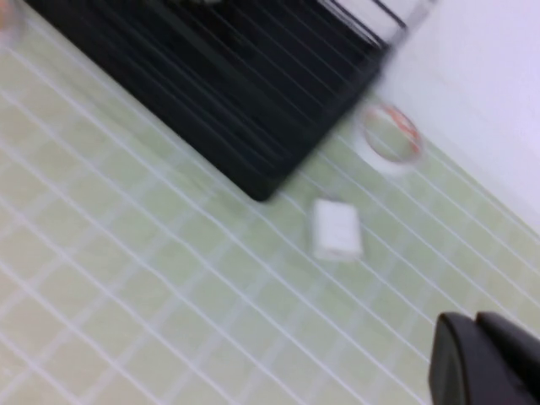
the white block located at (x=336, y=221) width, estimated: 4.9 centimeters.
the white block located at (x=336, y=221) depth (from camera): 51.8 centimeters.
